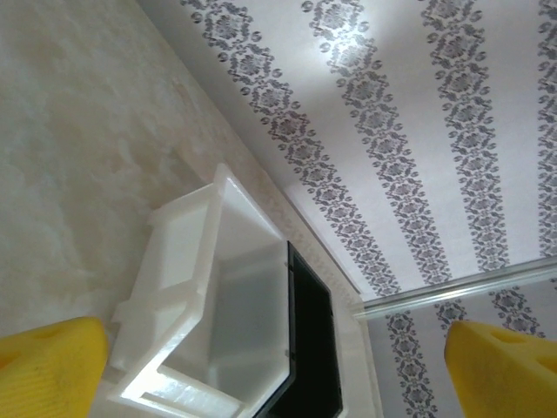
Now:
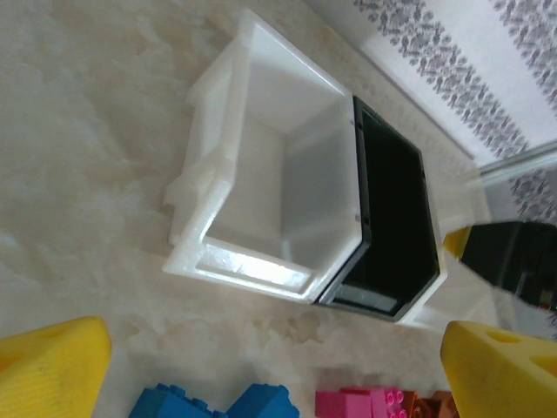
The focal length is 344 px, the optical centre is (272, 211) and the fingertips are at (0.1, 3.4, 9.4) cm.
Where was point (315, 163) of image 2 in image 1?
[250, 295]
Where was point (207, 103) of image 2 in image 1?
[170, 230]
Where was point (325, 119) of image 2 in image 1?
[263, 257]
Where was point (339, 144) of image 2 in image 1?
[275, 282]
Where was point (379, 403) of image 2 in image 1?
out of view
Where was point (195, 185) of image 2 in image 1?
[157, 310]
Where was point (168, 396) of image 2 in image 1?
out of view
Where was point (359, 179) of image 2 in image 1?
[289, 317]
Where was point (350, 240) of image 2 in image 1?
[279, 374]
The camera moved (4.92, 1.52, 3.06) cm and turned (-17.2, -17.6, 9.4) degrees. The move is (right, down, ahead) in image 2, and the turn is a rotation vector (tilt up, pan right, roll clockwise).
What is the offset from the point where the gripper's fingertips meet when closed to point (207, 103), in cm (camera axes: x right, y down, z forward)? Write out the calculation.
Match in image 1: (170, 230)
Lens distortion: small
Without the rotation = (170, 230) rotated by (17.2, 17.6, -9.4) degrees = (274, 134)
Disparity in x = 274 - 207 = 67 px
Pixels from centre = 274 - 272 = 2 px
Depth = (focal length · move right - pixels from centre · move ahead) / disparity = (344 · 4.92 - 2 · 3.06) / 67 = (1692.48 - 6.12) / 67 = 1686.36 / 67 = 25.2 cm
Right of the camera = (x - centre x) · depth / focal length = (207 - 272) · 25.2 / 344 = -4.8 cm
Down from the camera = (y - centre y) · depth / focal length = (103 - 211) · 25.2 / 344 = -7.9 cm
Offset = (right, down, depth) - fingertips = (-4.8, -7.9, 25.2) - (0.1, 3.4, 9.4) = (-4.9, -11.3, 15.8) cm
Between the fingers? no
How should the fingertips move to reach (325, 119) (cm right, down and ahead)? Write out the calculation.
Match in image 1: (263, 257)
Lens distortion: small
Without the rotation = (263, 257) rotated by (17.2, 17.6, -9.4) degrees = (371, 144)
Disparity in x = 371 - 325 = 46 px
Pixels from centre = 371 - 272 = 99 px
Depth = (focal length · move right - pixels from centre · move ahead) / disparity = (344 · 4.92 - 99 · 3.06) / 46 = (1692.48 - 302.94) / 46 = 1389.54 / 46 = 30.2 cm
Right of the camera = (x - centre x) · depth / focal length = (325 - 272) · 30.2 / 344 = 4.7 cm
Down from the camera = (y - centre y) · depth / focal length = (119 - 211) · 30.2 / 344 = -8.1 cm
Offset = (right, down, depth) - fingertips = (4.7, -8.1, 30.2) - (0.1, 3.4, 9.4) = (4.6, -11.5, 20.8) cm
Between the fingers? no
